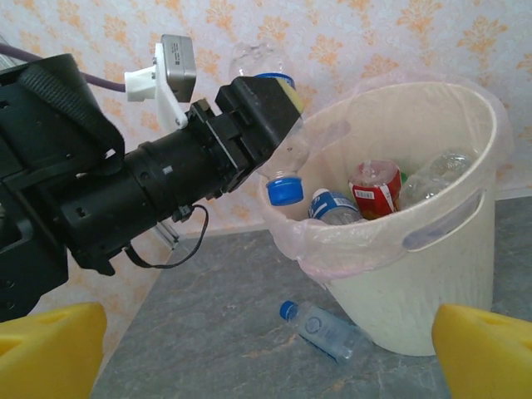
Which way to the bin at <391, 283> from the tool tip, left or right? Answer in JSON. -> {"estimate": "right"}
Quick check: fingertips to the bin at <391, 283>, along the approach axis, how far in centimetres? Answer in JSON. -> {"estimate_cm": 19.3}
